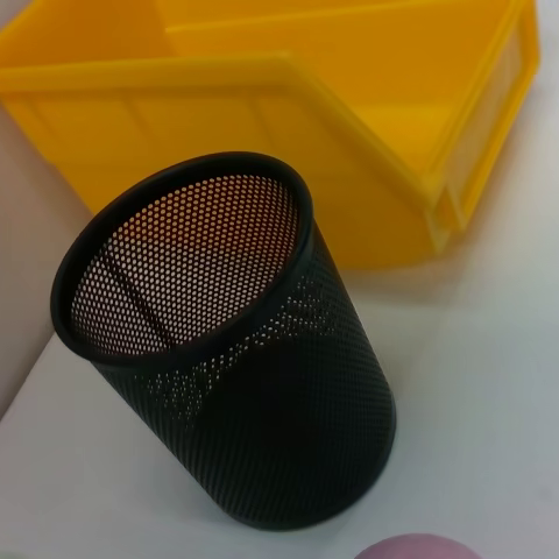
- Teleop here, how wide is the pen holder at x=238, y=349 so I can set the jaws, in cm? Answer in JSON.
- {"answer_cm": 8}
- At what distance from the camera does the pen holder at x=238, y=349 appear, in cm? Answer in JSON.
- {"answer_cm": 18}
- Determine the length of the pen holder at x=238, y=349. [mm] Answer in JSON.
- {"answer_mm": 130}
